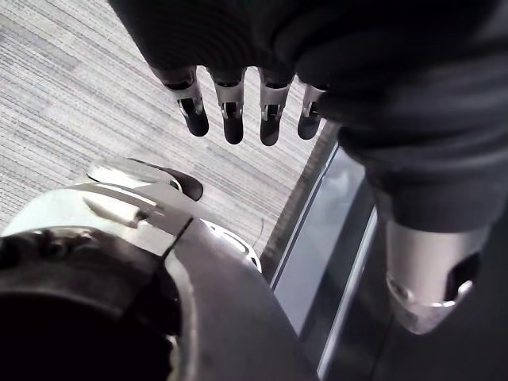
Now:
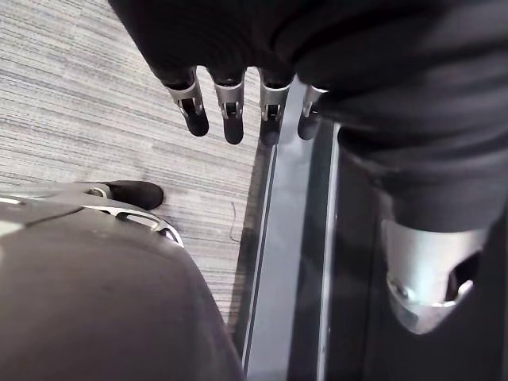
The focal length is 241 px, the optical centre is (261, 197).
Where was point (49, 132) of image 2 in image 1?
[127, 110]
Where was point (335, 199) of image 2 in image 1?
[366, 248]
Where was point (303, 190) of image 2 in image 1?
[336, 228]
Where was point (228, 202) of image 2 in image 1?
[259, 218]
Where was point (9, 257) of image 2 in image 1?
moved
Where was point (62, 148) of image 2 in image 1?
[133, 127]
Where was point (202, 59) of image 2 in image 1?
on the gripper
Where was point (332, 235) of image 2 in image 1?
[353, 284]
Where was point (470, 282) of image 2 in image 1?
on the gripper
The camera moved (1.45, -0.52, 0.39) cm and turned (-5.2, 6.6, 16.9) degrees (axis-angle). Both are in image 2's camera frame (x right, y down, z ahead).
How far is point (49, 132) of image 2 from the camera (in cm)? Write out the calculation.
Same point in image 1: (127, 110)
Lens distortion: small
Corrected for the turn = (127, 110) rotated by (5.2, -6.6, -16.9) degrees = (57, 129)
Parallax in x = 57 − 49 = 8 px, too small to triangulate
Estimated depth ≈ 47.8 cm
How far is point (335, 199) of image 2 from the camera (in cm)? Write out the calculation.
Same point in image 1: (366, 248)
Lens distortion: small
Corrected for the turn = (366, 248) rotated by (5.2, -6.6, -16.9) degrees = (340, 197)
Parallax in x = 340 − 335 = 5 px, too small to triangulate
Estimated depth ≈ 58.7 cm
